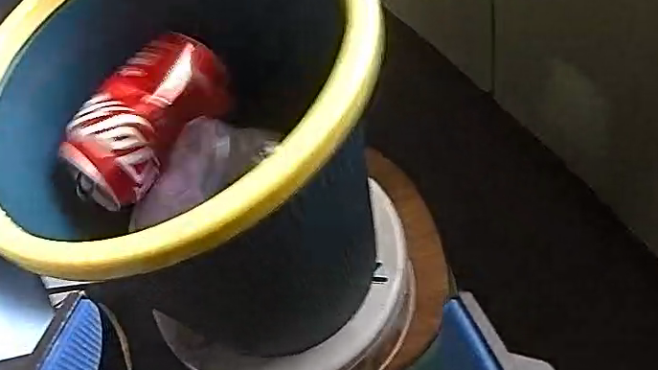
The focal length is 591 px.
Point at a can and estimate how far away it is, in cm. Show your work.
Position in the image: (145, 119)
Edge pixels: (75, 189), (210, 50)
Span in pixels = sqrt((210 - 75)**2 + (189 - 50)**2) = 194 px
Physical span ~ 12.0 cm
Distance from the camera = focal length * physical span / span in pixels = 591 * 12.0 / 194 = 36.6 cm
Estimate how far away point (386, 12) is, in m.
1.126
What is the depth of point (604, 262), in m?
0.754
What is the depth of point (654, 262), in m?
0.725
